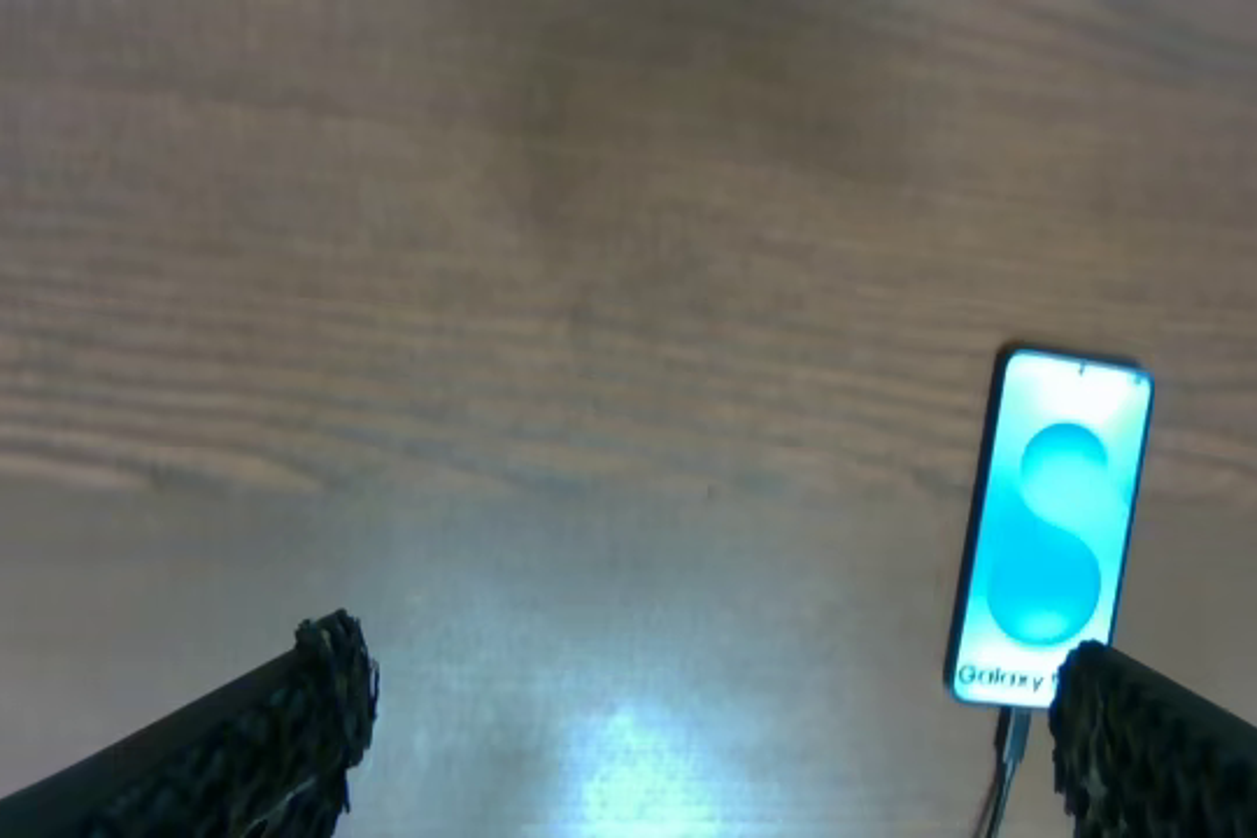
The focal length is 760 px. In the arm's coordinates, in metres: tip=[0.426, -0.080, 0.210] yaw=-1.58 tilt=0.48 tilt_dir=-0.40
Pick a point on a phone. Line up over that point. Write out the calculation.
Phone: pixel (1071, 399)
Where the gripper would land: (606, 491)
Gap right in the image ~ 0.204 m
Gap up in the image ~ 0.040 m
Image right, in the arm's axes = (cos(yaw), sin(yaw)) = (cos(-1.58), sin(-1.58)) = (-0.009, -1.000)
Image up, in the arm's axes = (-sin(yaw), cos(yaw)) = (1.000, -0.009)
Move = gap right * image right + gap up * image up = 0.204 * (-0.009, -1.000) + 0.040 * (1.000, -0.009) = (0.038, -0.204) m
New position = tip + move = (0.426, -0.080) + (0.038, -0.204) = (0.464, -0.284) m
Length of the move = sqrt(0.038**2 + (-0.204)**2) = 0.208 m
Lined up before moving (within 0.02 m)? 0.208 >= 0.02, so no
